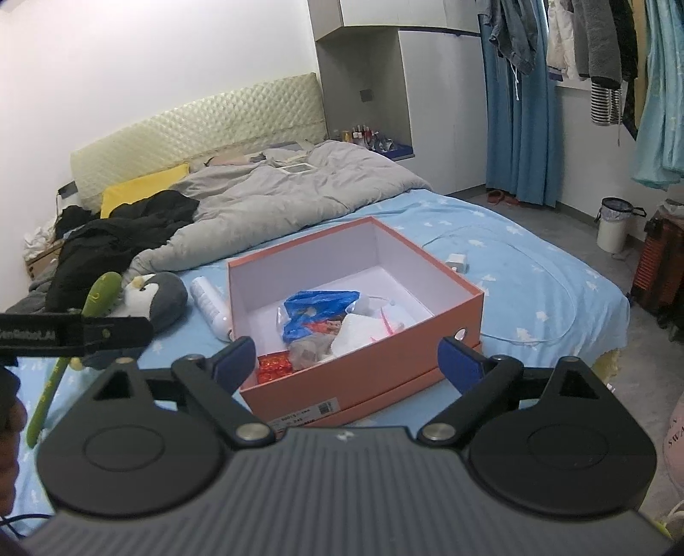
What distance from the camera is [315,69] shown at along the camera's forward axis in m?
1.91

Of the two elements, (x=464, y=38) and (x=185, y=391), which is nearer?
(x=185, y=391)

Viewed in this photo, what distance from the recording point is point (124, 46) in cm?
133.0

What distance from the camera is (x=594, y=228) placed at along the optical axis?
169.9 centimetres

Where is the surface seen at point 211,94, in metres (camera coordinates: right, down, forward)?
(-0.899, -1.128, 1.747)

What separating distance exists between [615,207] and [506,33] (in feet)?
3.93

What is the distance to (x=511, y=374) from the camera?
0.08 metres

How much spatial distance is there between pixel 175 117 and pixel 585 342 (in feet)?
7.30

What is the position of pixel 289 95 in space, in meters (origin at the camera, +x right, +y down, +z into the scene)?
(-0.389, -1.125, 1.872)

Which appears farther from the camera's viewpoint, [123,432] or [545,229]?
[545,229]

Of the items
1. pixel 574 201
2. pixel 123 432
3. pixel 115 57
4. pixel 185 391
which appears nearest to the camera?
pixel 123 432

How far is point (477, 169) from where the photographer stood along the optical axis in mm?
2253

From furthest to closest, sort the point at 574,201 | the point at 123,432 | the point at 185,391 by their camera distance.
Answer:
the point at 574,201 → the point at 185,391 → the point at 123,432

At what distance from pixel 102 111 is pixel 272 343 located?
6.956 ft

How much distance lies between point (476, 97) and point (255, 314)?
219.1cm

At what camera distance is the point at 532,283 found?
547 millimetres

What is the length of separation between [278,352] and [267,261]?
189 mm

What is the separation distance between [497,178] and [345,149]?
1504 millimetres

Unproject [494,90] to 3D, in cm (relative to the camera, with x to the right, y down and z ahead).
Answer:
(108.2, -128.9, 190.7)

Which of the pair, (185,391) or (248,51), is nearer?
(185,391)

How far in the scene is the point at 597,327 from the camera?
0.44 meters

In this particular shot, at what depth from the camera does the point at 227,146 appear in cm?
185.6

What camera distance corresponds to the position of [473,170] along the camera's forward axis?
2.24 metres
